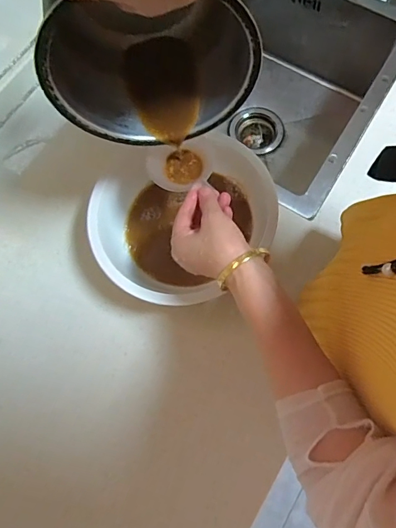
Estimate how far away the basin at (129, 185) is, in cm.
54.7
